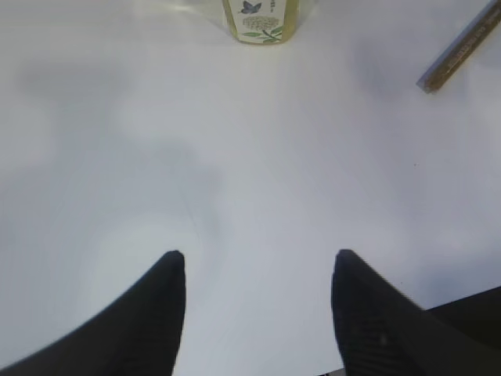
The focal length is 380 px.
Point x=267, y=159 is 0in above the table.
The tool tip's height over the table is 9in.
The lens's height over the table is 14in.
